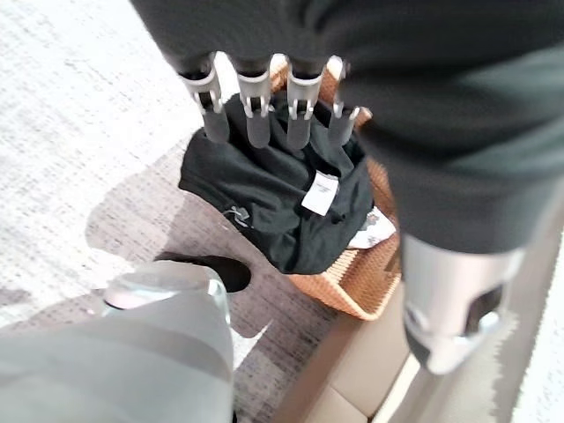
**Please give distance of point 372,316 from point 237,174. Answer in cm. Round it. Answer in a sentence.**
I'd say 29 cm.

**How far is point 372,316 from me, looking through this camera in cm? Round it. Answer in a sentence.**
It's roughly 43 cm from the lens.

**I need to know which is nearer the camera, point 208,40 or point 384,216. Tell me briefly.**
Point 208,40, it seems.

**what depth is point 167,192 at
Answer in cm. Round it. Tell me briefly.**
Roughly 55 cm.

